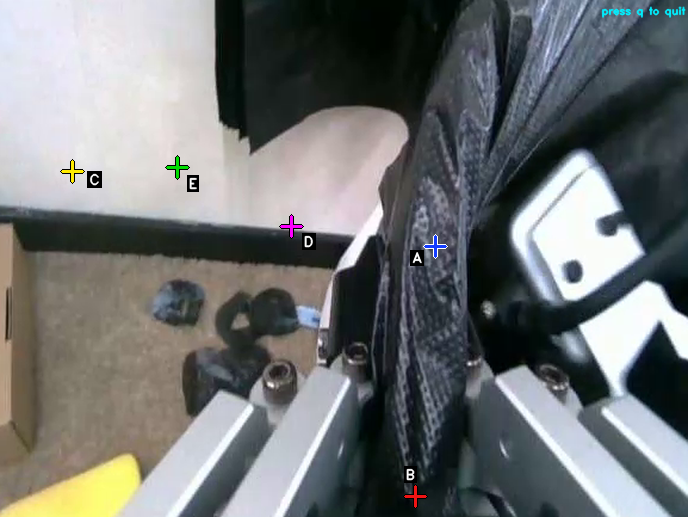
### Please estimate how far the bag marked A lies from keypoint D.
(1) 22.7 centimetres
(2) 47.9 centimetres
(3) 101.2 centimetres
(2) 47.9 centimetres

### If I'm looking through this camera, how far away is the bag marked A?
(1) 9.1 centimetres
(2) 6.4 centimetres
(1) 9.1 centimetres

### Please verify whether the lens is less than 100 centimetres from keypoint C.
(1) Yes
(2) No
(1) Yes

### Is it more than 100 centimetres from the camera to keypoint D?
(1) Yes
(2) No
(2) No

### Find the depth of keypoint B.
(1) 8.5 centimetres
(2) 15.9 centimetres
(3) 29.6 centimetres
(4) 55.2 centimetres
(1) 8.5 centimetres

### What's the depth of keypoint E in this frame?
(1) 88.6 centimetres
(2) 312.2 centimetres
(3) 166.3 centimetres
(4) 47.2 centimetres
(4) 47.2 centimetres

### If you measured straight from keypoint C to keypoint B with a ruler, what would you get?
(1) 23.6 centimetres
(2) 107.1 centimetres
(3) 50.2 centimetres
(3) 50.2 centimetres

